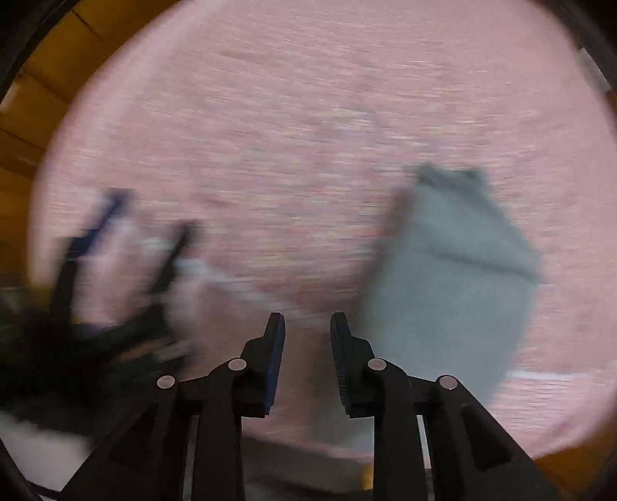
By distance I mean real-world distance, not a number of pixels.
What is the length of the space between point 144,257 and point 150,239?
0.056 ft

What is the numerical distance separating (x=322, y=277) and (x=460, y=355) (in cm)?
12.0

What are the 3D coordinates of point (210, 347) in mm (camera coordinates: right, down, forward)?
(-75, 64, 159)

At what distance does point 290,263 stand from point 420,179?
109 millimetres

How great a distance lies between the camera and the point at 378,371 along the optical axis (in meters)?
0.075

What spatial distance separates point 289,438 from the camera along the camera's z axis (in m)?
0.152

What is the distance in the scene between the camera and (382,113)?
155 mm

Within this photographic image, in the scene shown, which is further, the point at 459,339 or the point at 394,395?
the point at 459,339

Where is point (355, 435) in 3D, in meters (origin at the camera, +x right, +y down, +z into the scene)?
(0.034, 0.135, 0.147)

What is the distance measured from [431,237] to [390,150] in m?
0.069

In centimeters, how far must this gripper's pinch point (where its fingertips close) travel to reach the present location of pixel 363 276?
4.8

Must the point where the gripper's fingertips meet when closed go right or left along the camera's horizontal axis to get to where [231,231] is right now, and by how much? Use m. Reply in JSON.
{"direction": "left", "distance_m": 0.057}

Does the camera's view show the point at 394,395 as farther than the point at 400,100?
No

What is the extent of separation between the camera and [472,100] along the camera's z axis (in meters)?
0.149

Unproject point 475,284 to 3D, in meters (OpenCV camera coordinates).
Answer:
(0.118, 0.016, 0.142)

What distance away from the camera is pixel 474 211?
0.476 ft

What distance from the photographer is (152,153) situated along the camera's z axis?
0.567ft

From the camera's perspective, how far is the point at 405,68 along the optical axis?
6.13 inches

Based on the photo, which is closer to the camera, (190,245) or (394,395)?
(394,395)

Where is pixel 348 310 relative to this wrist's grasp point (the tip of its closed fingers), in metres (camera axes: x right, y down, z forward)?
(0.023, -0.005, 0.022)

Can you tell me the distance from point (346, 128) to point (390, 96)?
54mm

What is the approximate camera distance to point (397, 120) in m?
0.154

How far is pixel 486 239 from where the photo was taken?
143mm

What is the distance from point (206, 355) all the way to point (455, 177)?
23.1 centimetres

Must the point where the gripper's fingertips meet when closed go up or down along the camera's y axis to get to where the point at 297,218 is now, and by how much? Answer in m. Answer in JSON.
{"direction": "up", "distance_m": 0.065}
